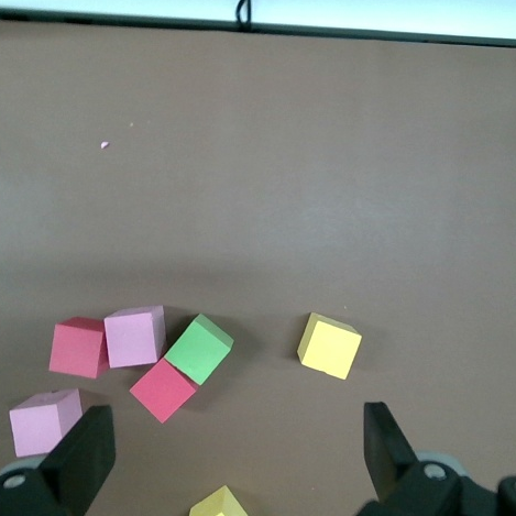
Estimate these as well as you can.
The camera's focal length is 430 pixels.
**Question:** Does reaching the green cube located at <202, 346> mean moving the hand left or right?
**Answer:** Looks like left.

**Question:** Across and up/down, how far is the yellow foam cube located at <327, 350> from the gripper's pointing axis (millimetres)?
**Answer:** You'd move 86 millimetres right and 98 millimetres down.

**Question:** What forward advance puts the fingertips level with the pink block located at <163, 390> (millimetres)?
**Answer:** 346 millimetres.

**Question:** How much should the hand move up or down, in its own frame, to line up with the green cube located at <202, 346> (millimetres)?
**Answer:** The gripper's vertical error to the green cube located at <202, 346>, expressed in its own frame, is 95 millimetres down.

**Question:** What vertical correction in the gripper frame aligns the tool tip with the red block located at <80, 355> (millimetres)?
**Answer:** The TCP, moving up or down in the gripper frame to center on the red block located at <80, 355>, needs to go 108 millimetres down.

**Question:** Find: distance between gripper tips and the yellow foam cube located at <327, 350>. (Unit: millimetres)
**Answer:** It's 368 millimetres.

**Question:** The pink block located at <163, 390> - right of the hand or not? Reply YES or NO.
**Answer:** NO

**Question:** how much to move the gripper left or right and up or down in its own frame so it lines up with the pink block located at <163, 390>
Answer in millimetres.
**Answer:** Move the gripper 115 millimetres left and 149 millimetres down.

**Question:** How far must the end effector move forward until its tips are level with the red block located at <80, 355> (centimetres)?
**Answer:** 35.3 centimetres or so.

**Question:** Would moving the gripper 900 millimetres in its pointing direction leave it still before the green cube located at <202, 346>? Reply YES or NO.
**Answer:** NO

